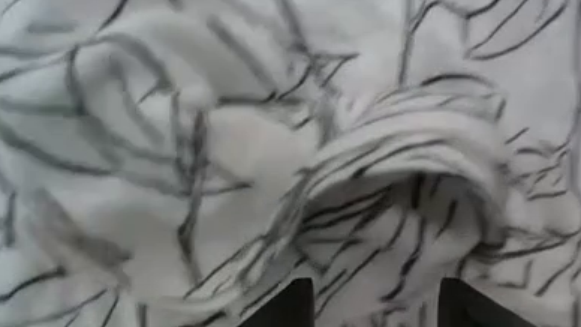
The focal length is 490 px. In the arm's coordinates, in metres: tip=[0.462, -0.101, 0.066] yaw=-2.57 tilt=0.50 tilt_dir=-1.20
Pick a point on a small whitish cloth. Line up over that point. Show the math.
Small whitish cloth: pixel (375, 119)
Spot straight below the gripper: (351, 297)
Gap right in the image: about 0.007 m
Gap up in the image: about 0.054 m
Image right, in the arm's axes = (cos(yaw), sin(yaw)) = (cos(-2.57), sin(-2.57)) = (-0.841, -0.541)
Image up, in the arm's axes = (-sin(yaw), cos(yaw)) = (0.541, -0.841)
Move = gap right * image right + gap up * image up = 0.007 * (-0.841, -0.541) + 0.054 * (0.541, -0.841) = (0.023, -0.049) m
Goal = tip + move = (0.462, -0.101) + (0.023, -0.049) = (0.485, -0.150) m
Distance to move = sqrt(0.023^2 + (-0.049)^2) = 0.054 m
Lined up already (within 0.02 m)? 0.054 >= 0.02, so no
